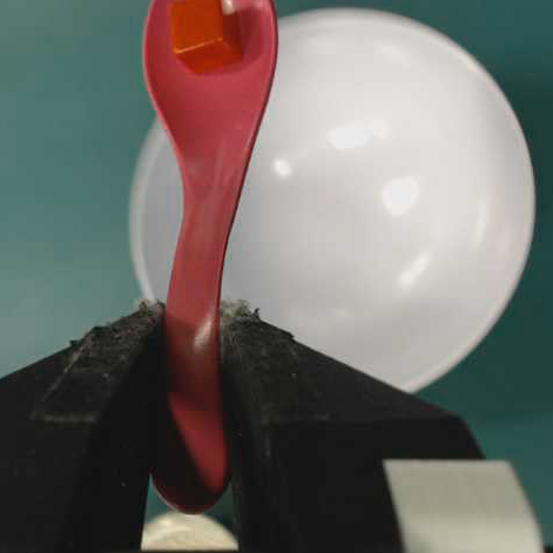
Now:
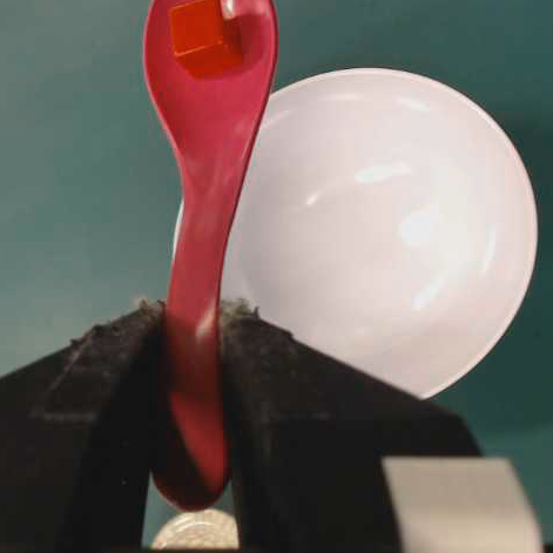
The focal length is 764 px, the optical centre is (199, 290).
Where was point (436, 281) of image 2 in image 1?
[423, 256]
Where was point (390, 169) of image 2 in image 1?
[371, 133]
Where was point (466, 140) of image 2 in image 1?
[455, 97]
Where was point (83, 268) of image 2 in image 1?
[41, 249]
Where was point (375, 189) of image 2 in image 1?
[354, 156]
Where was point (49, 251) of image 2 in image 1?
[5, 232]
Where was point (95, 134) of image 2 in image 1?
[52, 102]
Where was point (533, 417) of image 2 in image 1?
[531, 405]
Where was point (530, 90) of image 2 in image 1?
[524, 43]
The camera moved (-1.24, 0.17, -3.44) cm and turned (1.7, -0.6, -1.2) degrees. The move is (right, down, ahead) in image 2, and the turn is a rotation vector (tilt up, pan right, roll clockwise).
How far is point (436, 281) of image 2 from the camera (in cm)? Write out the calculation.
Same point in image 1: (423, 256)
Lens distortion: small
Corrected for the turn = (423, 256) rotated by (-1.7, 0.6, 1.2) degrees = (432, 283)
Disparity in x = 432 - 436 = -4 px, too small to triangulate
Depth ≈ 34.6 cm
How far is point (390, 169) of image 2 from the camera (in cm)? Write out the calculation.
Same point in image 1: (371, 133)
Lens distortion: small
Corrected for the turn = (371, 133) rotated by (-1.7, 0.6, 1.2) degrees = (381, 160)
Disparity in x = 381 - 390 = -9 px, too small to triangulate
Depth ≈ 35.9 cm
